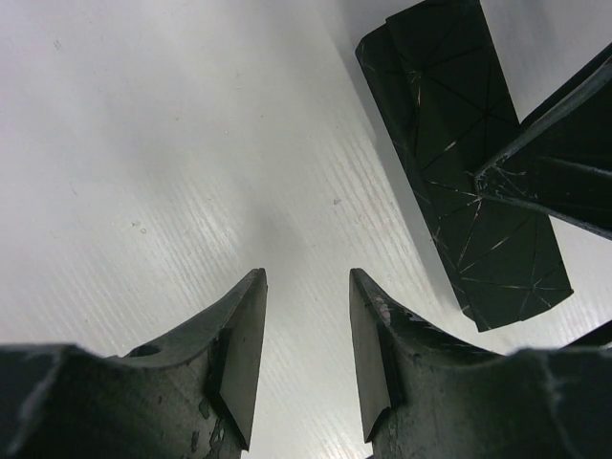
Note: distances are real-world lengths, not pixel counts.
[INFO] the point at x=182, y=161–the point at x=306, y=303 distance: 4.0 inches
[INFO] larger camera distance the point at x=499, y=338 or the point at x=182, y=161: the point at x=499, y=338
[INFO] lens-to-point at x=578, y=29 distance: 8.0 inches
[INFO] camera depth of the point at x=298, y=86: 7.5 inches
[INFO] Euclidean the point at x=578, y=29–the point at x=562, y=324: 6.8 inches
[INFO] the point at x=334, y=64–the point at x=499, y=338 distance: 7.4 inches
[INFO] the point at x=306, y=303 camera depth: 8.2 inches
